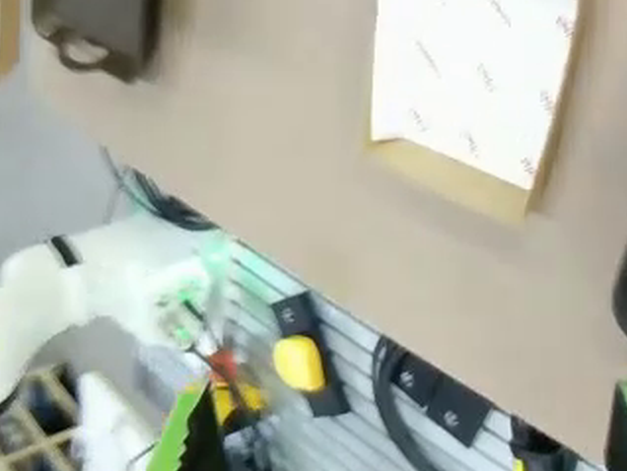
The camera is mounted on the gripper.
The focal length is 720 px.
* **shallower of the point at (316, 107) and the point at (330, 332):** The point at (316, 107)
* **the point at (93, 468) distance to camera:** 48.7 inches
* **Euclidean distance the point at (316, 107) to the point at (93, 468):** 38.4 inches
